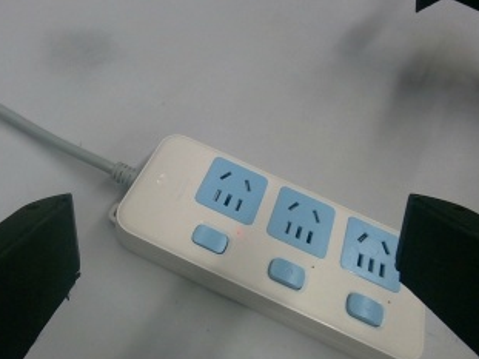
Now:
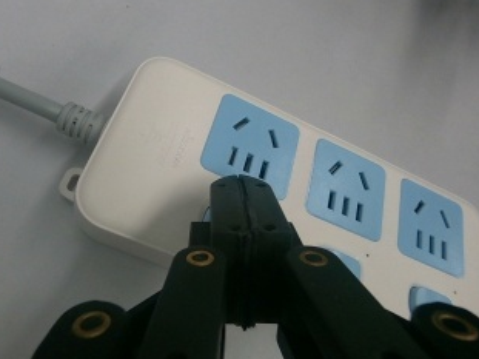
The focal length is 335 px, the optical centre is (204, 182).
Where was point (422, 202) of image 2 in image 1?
[366, 234]
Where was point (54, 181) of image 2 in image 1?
[106, 211]
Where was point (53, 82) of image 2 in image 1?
[111, 151]
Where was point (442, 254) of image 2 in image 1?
[380, 273]
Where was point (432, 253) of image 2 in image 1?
[370, 271]
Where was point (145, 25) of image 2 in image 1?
[174, 114]
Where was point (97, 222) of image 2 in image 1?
[127, 230]
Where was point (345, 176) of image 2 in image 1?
[301, 212]
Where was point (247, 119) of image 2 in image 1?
[230, 173]
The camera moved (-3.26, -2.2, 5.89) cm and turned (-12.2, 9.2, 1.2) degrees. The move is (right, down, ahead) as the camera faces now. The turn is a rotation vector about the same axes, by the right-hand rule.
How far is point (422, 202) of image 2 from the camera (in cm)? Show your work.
Match in image 1: (366, 234)
Lens distortion: small
Without the rotation = (366, 234) rotated by (12.2, -9.2, -1.2) degrees = (303, 159)
Shift in x = 303 - 422 = -119 px
Pixels from centre = 303 - 204 = 99 px
Depth = (focal length * move right - pixels from centre * move ahead) / shift = (335 * (-3.26) - 99 * 5.89) / (-119) = (-1092.1 - 583.11) / (-119) = -1675.21 / (-119) = 14.1 cm
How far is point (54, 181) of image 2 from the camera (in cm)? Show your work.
Match in image 1: (106, 211)
Lens distortion: small
Without the rotation = (106, 211) rotated by (12.2, -9.2, -1.2) degrees = (43, 142)
Shift in y = 142 - 181 = -39 px
Pixels from centre = 142 - 182 = -40 px
Depth = (focal length * move down - pixels from centre * move ahead) / shift = (335 * (-2.2) - (-40) * 5.89) / (-39) = (-737 - (-235.6)) / (-39) = -501.4 / (-39) = 12.9 cm
